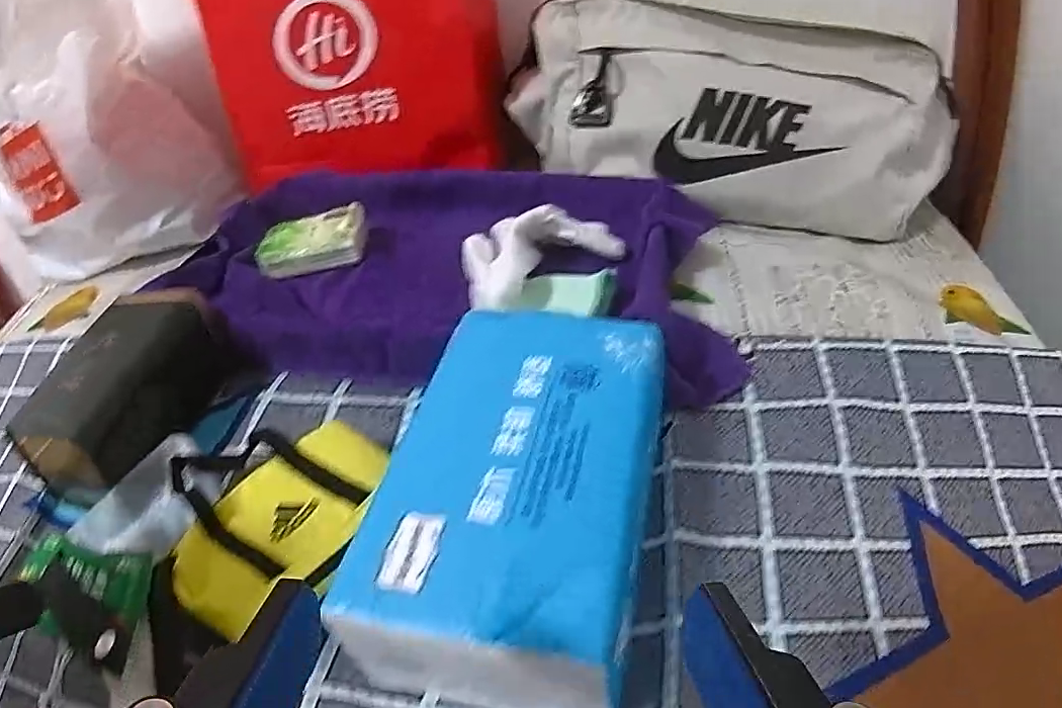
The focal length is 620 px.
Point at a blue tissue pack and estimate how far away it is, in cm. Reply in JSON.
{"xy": [485, 578], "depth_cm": 17.6}
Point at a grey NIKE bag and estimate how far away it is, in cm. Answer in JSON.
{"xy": [789, 125], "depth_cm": 37.2}
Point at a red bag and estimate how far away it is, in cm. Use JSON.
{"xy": [350, 29], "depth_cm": 39.9}
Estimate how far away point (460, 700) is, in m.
0.201
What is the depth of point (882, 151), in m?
0.366
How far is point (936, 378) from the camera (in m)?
0.273
